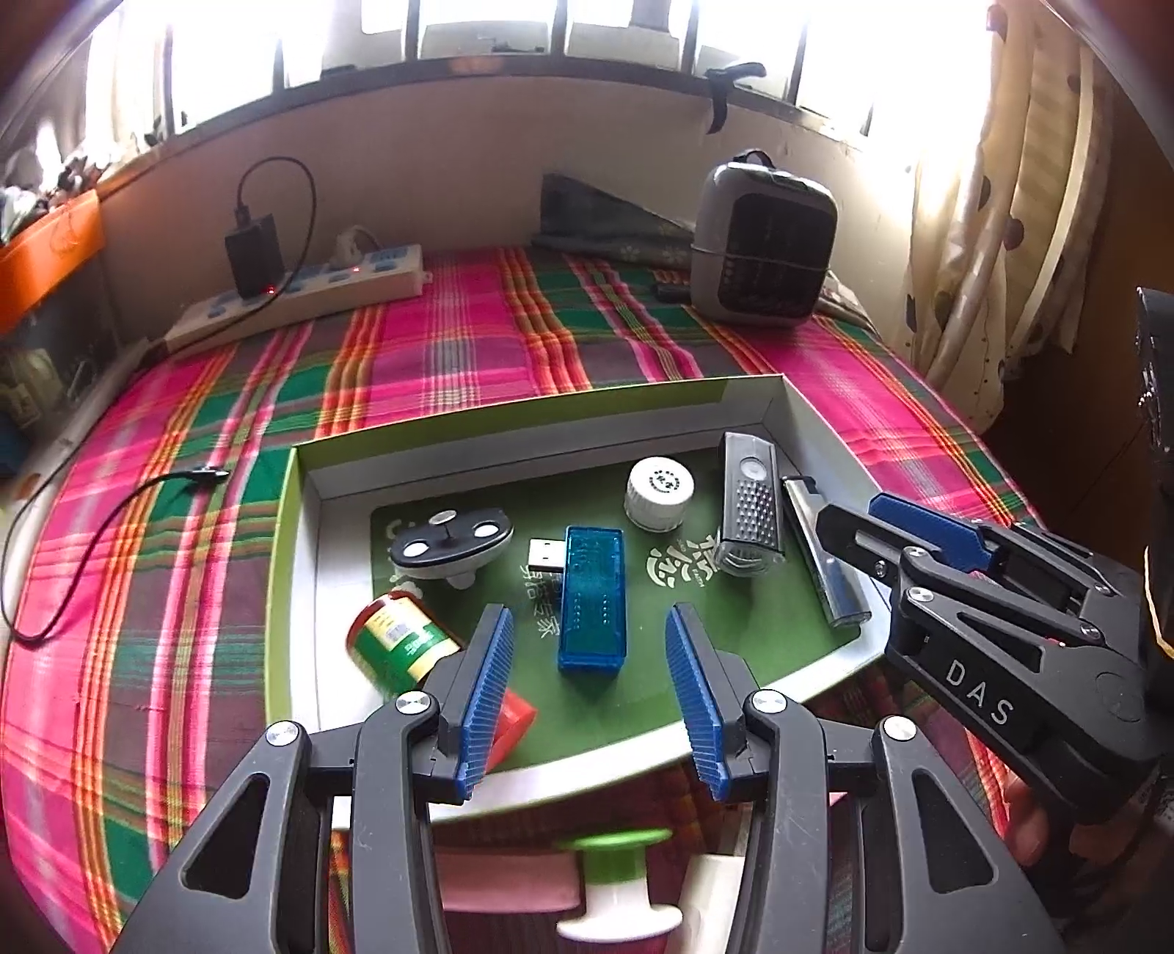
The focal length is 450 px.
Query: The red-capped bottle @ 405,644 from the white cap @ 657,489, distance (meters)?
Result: About 0.111 meters, straight-line.
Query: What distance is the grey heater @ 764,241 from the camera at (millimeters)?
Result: That's 274 millimeters.
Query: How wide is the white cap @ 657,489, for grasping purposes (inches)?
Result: About 1.0 inches.
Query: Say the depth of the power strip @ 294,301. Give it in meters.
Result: It's roughly 0.289 meters from the lens.
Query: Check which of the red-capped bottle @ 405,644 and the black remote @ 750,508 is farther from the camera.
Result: The black remote, by depth.
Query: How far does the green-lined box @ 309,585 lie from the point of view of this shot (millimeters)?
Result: Close to 149 millimeters.
